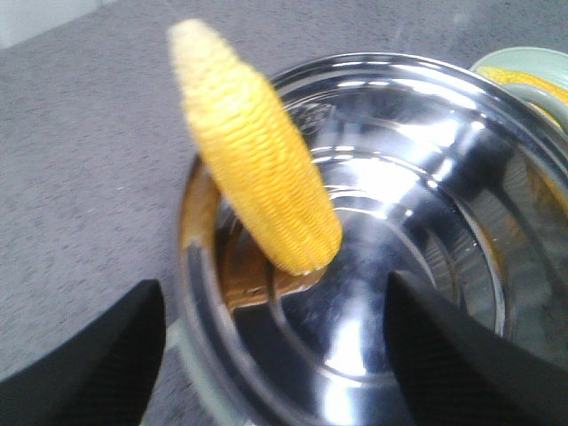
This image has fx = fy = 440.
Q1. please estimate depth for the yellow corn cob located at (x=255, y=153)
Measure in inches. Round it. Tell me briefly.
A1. Depth: 7 in.

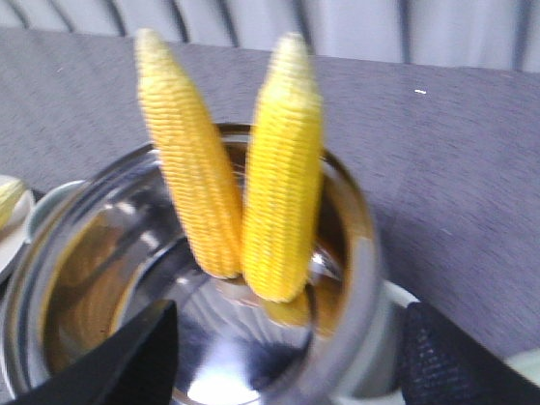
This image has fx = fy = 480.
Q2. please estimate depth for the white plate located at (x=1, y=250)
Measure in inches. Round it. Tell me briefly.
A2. Depth: 20 in.

